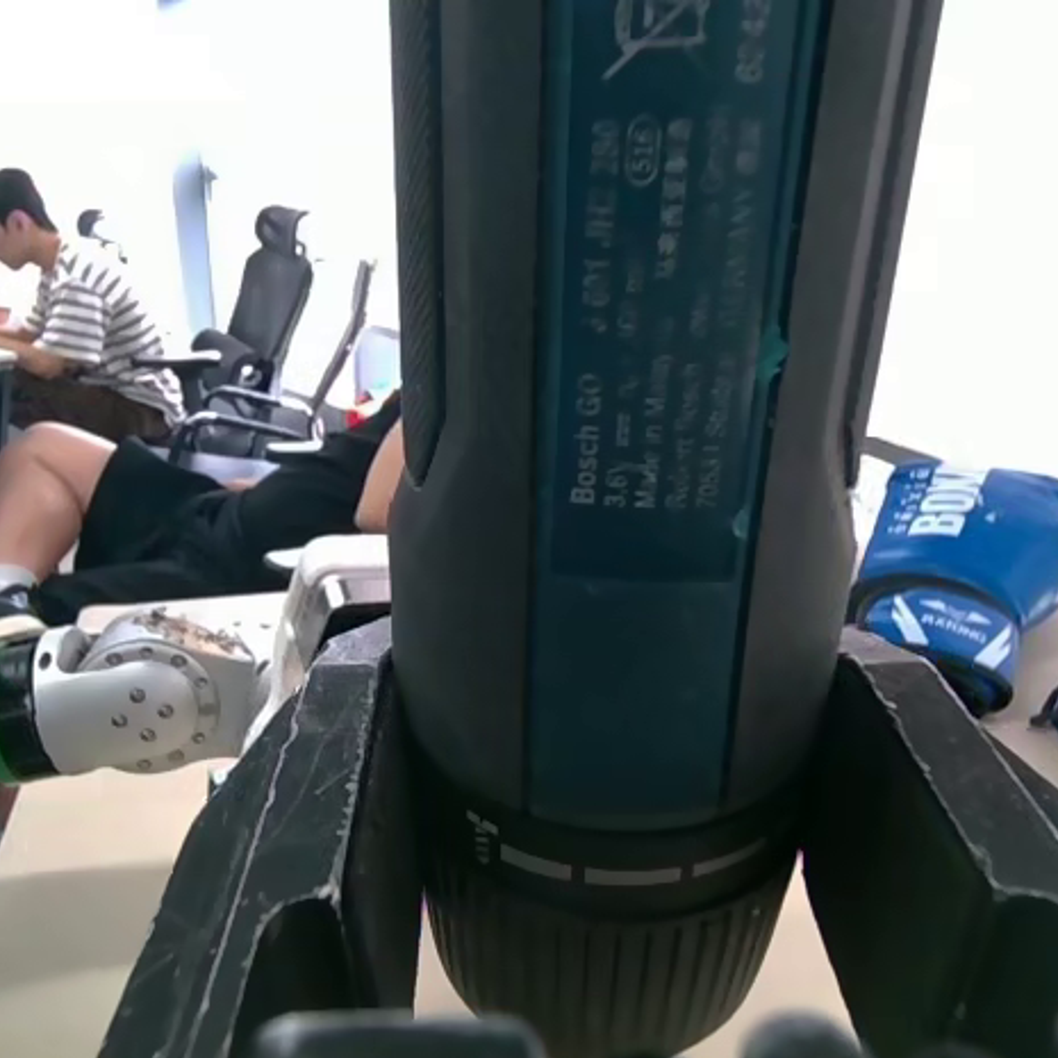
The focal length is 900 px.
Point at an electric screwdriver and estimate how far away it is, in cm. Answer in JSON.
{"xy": [645, 267], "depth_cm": 5.6}
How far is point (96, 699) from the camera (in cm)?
33.1
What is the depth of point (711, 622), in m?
0.063
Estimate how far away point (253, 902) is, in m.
0.057
